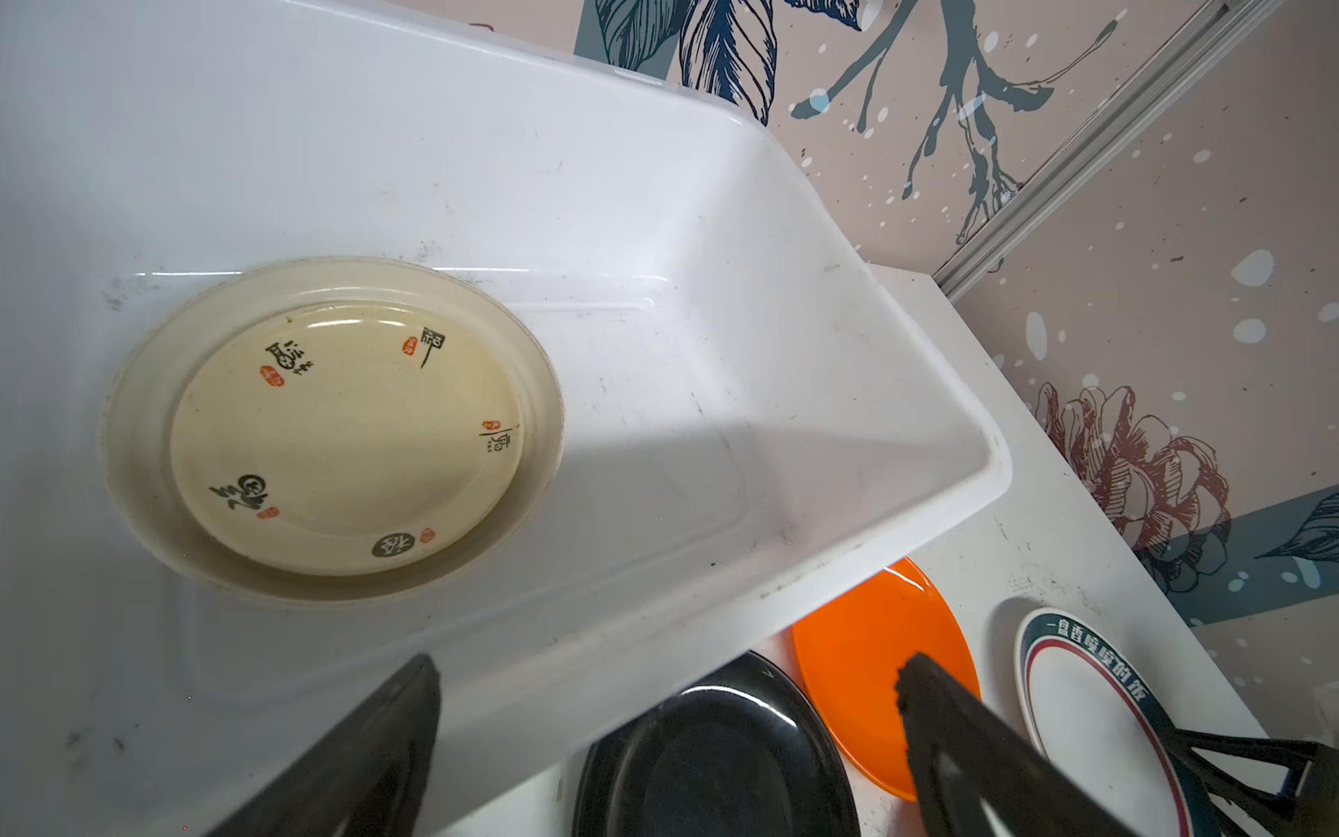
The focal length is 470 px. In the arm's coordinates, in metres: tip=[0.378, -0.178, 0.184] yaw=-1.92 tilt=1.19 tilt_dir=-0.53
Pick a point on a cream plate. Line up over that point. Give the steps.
Cream plate: pixel (346, 425)
Going straight down, the gripper lands at: (621, 703)
Gap right in the picture: about -0.115 m
Gap up in the picture: about 0.134 m
Picture right, in the arm's axes = (cos(yaw), sin(yaw)) = (cos(-1.92), sin(-1.92)) = (-0.342, -0.940)
Picture up, in the arm's axes = (-sin(yaw), cos(yaw)) = (0.940, -0.342)
Move = gap right * picture right + gap up * picture up = -0.115 * (-0.342, -0.940) + 0.134 * (0.940, -0.342) = (0.165, 0.062) m
Goal = tip + move = (0.378, -0.178) + (0.165, 0.062) = (0.543, -0.116) m
Length of the move = sqrt(0.165^2 + 0.062^2) = 0.176 m
Already lined up (within 0.02 m)? 0.176 >= 0.02, so no
